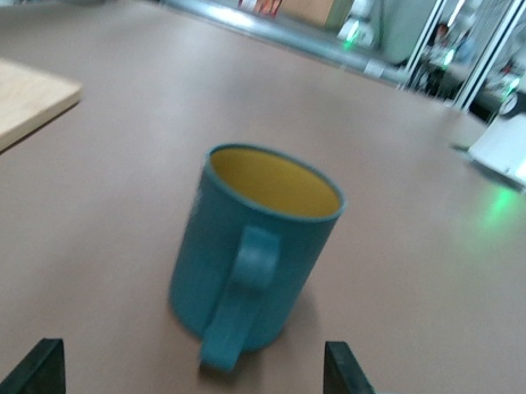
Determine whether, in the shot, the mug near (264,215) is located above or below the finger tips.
Above
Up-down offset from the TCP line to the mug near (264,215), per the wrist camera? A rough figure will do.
Up by 4 cm
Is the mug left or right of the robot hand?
Right
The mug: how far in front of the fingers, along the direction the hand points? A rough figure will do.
4 cm
